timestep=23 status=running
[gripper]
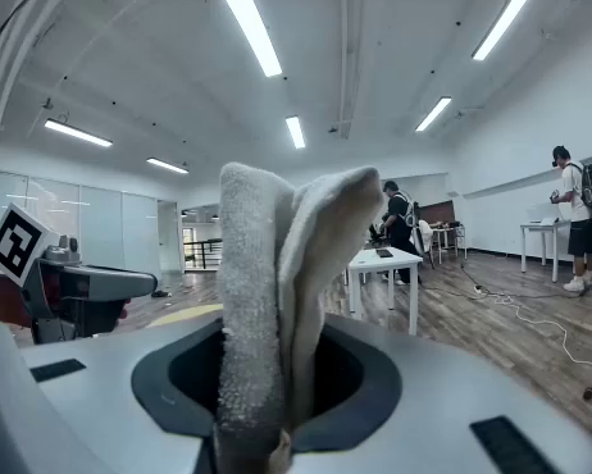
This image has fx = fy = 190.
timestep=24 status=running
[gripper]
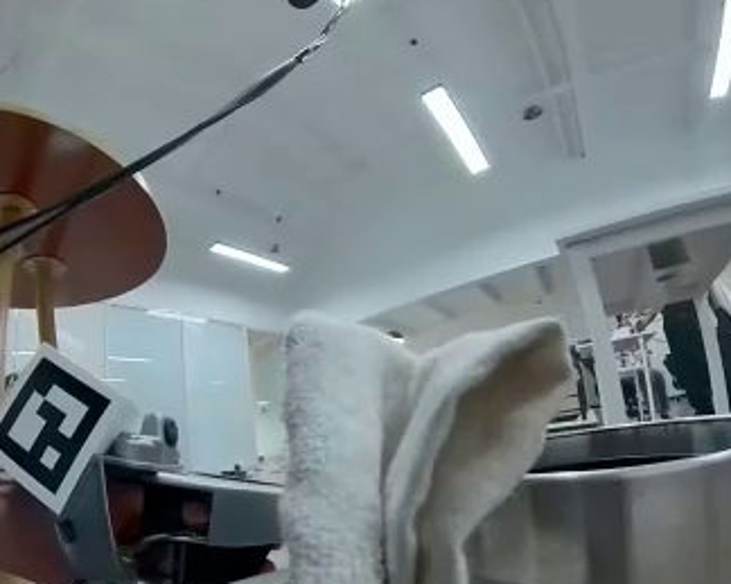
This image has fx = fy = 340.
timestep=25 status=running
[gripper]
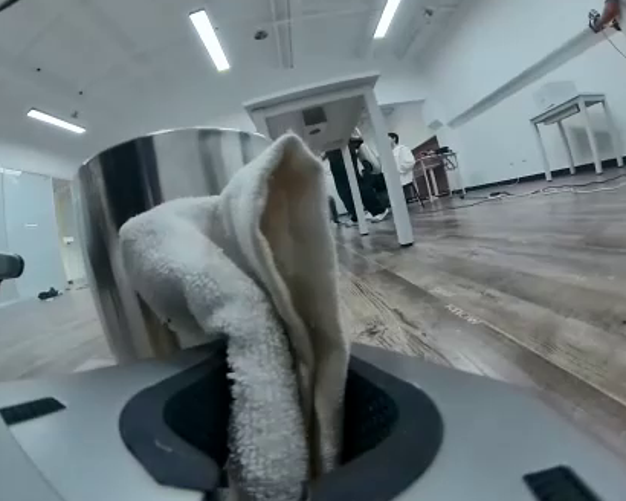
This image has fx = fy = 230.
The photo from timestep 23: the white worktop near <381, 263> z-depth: 5.3 ft
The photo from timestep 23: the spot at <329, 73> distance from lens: 8.6 ft
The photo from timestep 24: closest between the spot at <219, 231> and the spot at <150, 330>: the spot at <150, 330>
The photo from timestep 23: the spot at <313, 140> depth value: 16.3 ft
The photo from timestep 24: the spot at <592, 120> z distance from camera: 12.2 ft
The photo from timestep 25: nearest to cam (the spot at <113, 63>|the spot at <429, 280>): the spot at <429, 280>
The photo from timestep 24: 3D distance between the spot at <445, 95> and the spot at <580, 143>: 7.7 ft
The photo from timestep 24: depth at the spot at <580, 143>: 13.0 ft
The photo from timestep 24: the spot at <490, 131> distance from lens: 13.5 ft
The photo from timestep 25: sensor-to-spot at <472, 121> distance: 11.8 ft
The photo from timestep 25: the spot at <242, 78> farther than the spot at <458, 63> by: 2.5 ft
